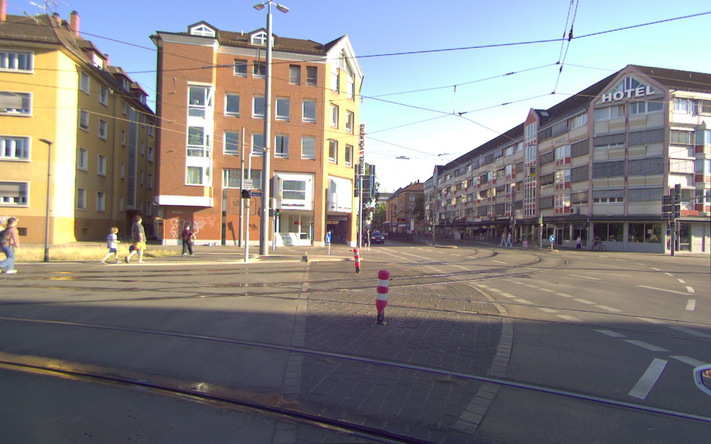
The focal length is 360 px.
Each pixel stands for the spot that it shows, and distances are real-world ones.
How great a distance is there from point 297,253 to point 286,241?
15417 mm

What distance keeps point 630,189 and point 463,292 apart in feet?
136

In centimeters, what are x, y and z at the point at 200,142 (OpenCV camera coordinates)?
(-1327, -667, 3072)

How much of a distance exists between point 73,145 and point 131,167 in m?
10.5

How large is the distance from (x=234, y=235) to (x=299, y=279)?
2408cm

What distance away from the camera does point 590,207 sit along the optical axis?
4193 cm

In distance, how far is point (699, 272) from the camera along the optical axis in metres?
14.7

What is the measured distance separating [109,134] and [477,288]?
1587 inches

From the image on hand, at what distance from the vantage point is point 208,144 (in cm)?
3116

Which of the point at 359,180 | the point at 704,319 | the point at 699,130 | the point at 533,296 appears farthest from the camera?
the point at 699,130

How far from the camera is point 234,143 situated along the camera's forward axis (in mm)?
37224

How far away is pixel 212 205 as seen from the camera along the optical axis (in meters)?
31.7

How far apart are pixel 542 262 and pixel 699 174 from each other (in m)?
35.4

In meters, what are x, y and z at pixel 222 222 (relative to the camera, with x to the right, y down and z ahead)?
(-11.98, -0.15, 32.05)

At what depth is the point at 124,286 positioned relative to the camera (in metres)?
8.05

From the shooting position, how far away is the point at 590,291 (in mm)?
8932

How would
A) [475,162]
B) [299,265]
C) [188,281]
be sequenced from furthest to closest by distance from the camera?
1. [475,162]
2. [299,265]
3. [188,281]

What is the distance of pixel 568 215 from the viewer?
4419 cm

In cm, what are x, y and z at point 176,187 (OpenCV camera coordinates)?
(-1508, -296, 3034)

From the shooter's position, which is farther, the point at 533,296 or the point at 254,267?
the point at 254,267

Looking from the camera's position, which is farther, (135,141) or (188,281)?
(135,141)

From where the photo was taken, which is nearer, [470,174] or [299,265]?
[299,265]

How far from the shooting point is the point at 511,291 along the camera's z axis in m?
8.79
